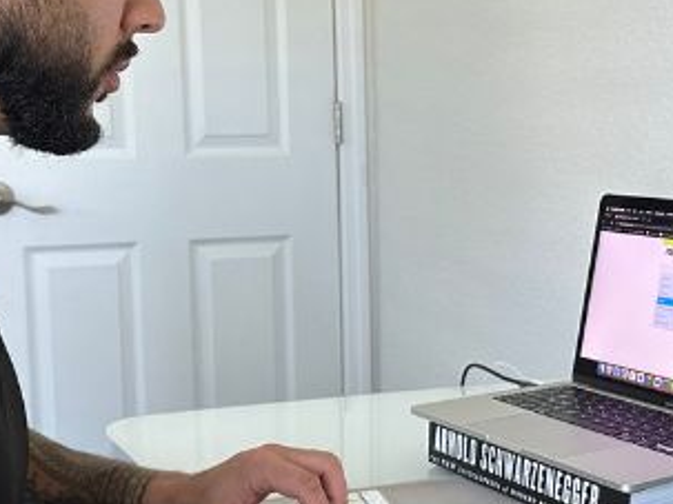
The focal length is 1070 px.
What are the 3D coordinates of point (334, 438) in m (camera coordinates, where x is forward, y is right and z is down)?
(1.25, 0.00, 0.21)

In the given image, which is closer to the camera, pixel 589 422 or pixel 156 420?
pixel 589 422

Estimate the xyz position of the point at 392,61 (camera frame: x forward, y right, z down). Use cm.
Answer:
(230, 12, -41)

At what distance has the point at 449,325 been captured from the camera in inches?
80.8

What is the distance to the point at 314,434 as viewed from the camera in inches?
49.7

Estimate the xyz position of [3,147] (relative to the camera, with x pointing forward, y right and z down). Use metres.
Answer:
(2.30, -0.68, -0.22)

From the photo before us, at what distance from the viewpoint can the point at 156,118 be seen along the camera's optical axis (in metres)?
2.38

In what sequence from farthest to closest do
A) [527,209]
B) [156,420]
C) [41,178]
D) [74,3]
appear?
1. [41,178]
2. [527,209]
3. [156,420]
4. [74,3]

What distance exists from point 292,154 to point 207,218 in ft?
0.78

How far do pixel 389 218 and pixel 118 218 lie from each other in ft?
1.92

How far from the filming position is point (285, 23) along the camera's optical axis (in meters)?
2.42

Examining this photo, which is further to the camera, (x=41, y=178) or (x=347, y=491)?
(x=41, y=178)

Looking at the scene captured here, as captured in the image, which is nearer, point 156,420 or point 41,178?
point 156,420

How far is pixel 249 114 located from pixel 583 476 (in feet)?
5.44

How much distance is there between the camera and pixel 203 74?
239cm

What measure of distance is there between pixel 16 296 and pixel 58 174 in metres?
0.27

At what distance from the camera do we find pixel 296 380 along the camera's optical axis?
2.54 metres

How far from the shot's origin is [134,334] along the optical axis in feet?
7.98

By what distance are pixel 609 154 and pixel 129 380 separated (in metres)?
1.35

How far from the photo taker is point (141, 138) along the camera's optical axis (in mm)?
2382

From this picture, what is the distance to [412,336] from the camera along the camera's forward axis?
228 centimetres

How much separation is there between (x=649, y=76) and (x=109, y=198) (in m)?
1.38

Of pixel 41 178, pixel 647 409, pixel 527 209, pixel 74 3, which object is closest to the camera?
pixel 74 3
